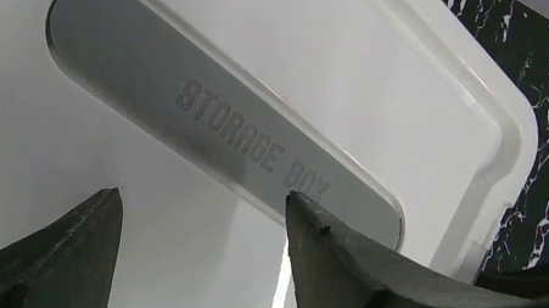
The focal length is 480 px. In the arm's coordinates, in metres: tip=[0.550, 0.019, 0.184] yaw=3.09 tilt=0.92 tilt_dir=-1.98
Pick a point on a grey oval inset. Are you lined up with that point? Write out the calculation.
Grey oval inset: at (216, 117)
Where the gripper would land, going straight down: (183, 195)
Offset right in the image ≈ 0.013 m
Offset up in the image ≈ 0.027 m
Image right, in the arm's axes = (cos(yaw), sin(yaw)) = (cos(3.09), sin(3.09)) = (-0.999, 0.052)
Image up, in the arm's axes = (-sin(yaw), cos(yaw)) = (-0.052, -0.999)
Move = offset right × image right + offset up × image up = 0.013 × (-0.999, 0.052) + 0.027 × (-0.052, -0.999) = (-0.014, -0.026) m
New position = tip + move = (0.550, 0.019) + (-0.014, -0.026) = (0.536, -0.007) m
Length of the move = √((-0.014)² + (-0.026)²) = 0.030 m
Lined up (within 0.02 m)? 0.030 ≥ 0.02, so no
